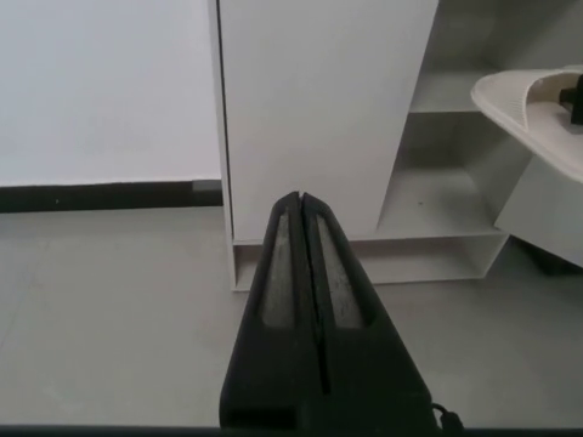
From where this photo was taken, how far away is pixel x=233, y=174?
20.4 in

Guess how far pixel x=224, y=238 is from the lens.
31.1 in

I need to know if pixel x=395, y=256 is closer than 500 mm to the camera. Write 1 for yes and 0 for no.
0

